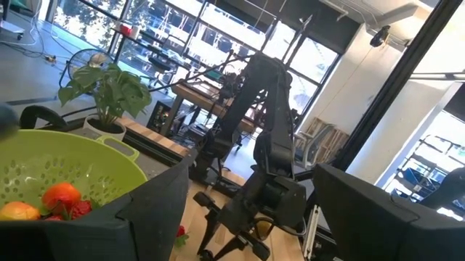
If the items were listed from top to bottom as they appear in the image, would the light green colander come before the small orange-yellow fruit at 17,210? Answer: yes
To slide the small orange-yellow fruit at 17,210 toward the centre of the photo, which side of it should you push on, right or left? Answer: left
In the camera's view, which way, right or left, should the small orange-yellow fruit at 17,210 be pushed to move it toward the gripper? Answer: right
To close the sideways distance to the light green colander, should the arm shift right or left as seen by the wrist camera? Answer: left
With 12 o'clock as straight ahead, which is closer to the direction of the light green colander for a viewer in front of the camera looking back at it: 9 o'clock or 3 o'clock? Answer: 3 o'clock
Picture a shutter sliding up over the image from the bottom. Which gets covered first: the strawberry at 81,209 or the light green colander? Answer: the strawberry
